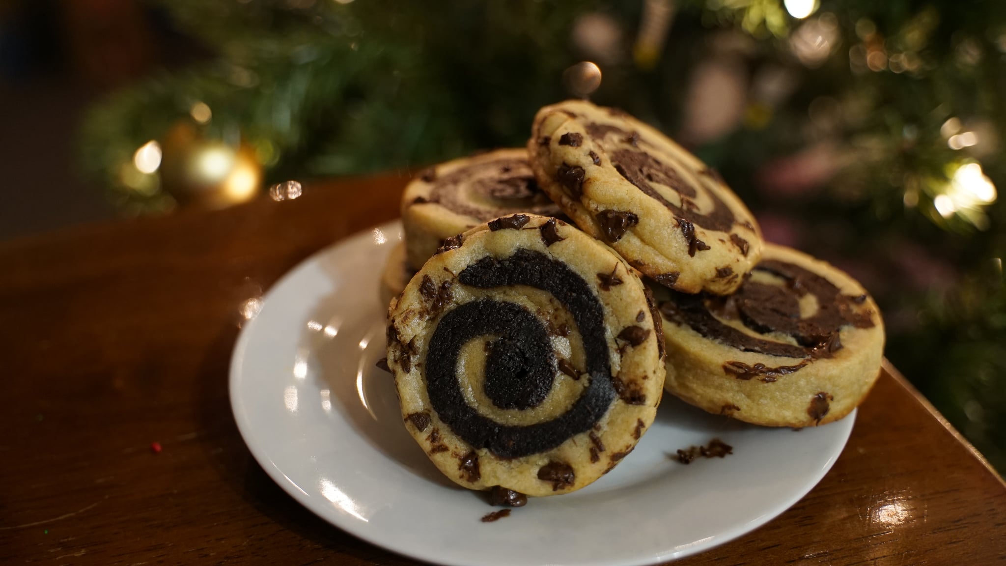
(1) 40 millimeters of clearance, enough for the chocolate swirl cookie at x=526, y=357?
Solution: no
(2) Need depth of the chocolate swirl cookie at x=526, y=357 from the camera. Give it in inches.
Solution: around 10 inches
